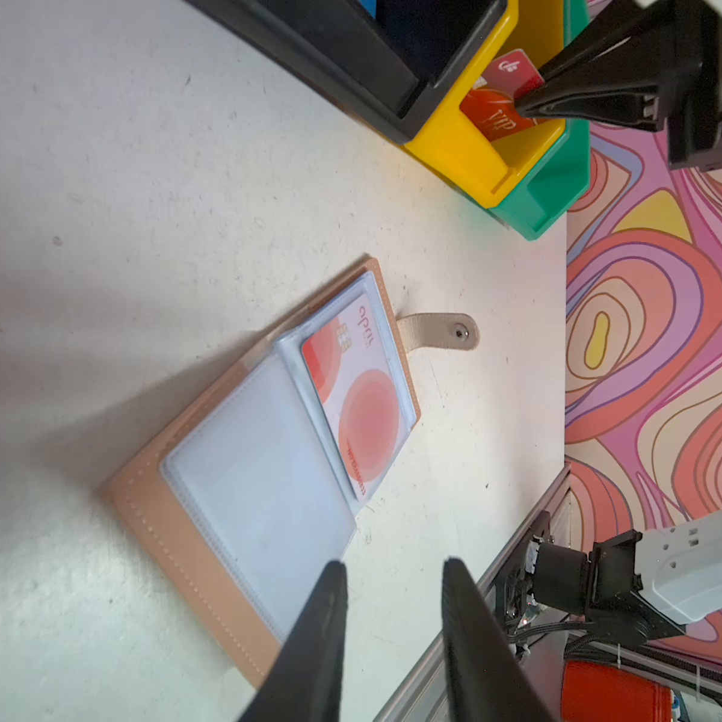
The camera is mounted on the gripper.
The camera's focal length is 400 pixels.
approach-axis distance from fingertips to the card at pixel (345, 354): 11.0 cm
gripper lateral delta to the card at pixel (345, 354): 2.1 cm left
